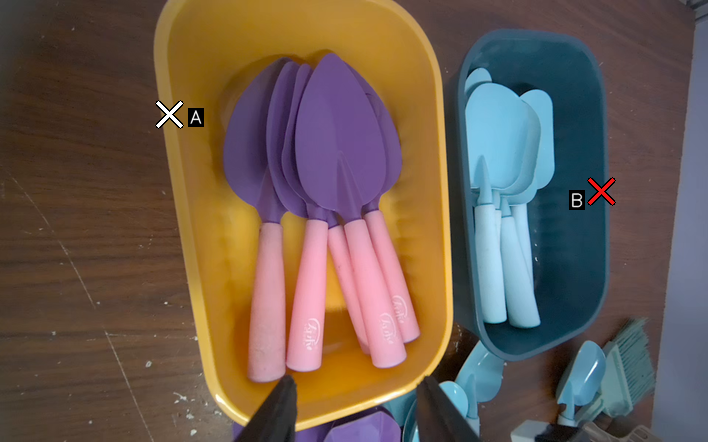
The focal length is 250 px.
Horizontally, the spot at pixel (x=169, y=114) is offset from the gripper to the left.
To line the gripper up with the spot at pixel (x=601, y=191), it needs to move 25.5 cm to the right.
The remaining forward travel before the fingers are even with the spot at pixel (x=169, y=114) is 7.3 cm.
